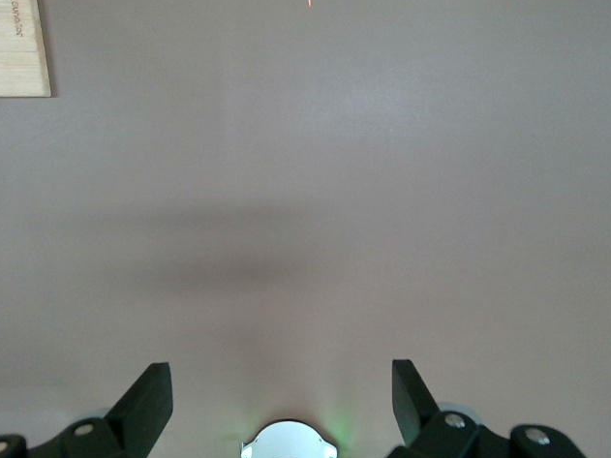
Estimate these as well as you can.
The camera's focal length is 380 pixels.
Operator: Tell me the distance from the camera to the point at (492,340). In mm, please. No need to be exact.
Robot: About 683 millimeters from the camera.
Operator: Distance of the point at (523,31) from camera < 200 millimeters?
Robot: No
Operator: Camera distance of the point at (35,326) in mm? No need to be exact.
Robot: About 688 millimeters from the camera.
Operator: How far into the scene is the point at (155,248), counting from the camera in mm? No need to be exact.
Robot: That's 651 millimeters.
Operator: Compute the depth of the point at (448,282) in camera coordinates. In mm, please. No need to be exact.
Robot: I'd estimate 659 millimeters.
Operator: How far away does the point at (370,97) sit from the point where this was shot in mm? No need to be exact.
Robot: Maybe 590 millimeters.
